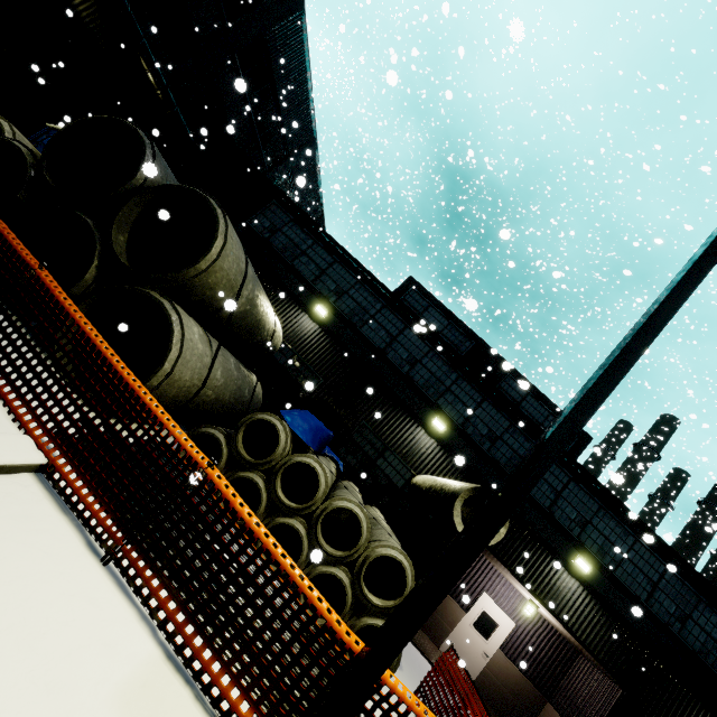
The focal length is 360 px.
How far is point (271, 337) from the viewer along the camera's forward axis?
10.2 meters

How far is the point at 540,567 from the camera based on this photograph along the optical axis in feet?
37.6

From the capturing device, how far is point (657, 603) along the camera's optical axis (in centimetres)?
1141

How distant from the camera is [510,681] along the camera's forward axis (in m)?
12.3

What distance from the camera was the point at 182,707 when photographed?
2818 millimetres

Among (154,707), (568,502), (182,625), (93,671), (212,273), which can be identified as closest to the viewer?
(93,671)

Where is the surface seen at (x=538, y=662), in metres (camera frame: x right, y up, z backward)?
(6.25, -10.57, -12.46)

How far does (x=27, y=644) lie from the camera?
229 centimetres

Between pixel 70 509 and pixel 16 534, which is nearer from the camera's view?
pixel 16 534

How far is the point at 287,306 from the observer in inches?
535

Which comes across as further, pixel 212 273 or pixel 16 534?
pixel 212 273

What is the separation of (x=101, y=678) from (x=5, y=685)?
63cm

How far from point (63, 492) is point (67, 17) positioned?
1631 cm

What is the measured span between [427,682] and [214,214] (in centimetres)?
979

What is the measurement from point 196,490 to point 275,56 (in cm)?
2183

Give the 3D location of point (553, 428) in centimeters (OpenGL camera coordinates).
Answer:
(180, -65, -331)

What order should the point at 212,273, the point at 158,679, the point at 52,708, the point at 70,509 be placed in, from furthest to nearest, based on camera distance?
the point at 212,273, the point at 70,509, the point at 158,679, the point at 52,708

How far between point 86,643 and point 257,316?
688 cm

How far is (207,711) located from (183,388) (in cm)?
436

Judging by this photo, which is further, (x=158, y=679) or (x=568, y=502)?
(x=568, y=502)

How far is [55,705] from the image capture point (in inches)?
85.1

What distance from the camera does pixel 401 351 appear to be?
13.4 m

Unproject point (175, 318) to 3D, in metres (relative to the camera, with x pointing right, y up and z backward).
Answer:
(-2.95, 0.64, -5.77)
